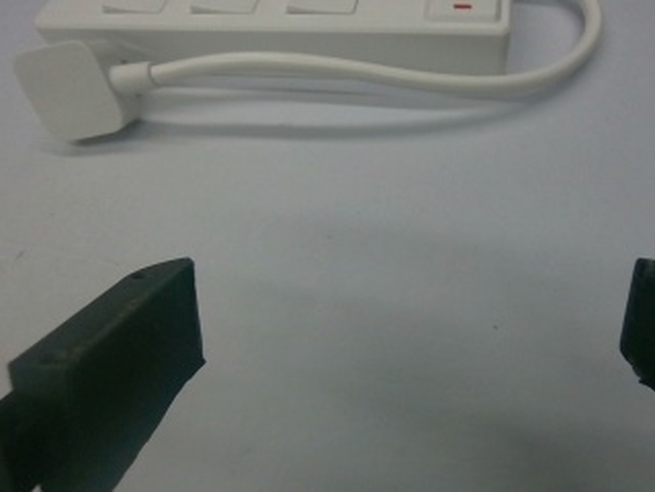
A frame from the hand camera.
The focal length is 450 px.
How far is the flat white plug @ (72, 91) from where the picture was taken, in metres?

Approx. 0.185 m.

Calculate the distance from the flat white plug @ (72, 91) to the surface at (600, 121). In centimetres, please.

Approx. 20.7 cm.

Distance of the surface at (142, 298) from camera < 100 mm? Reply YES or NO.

YES.

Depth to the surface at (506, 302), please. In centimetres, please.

Approx. 13.3 cm.

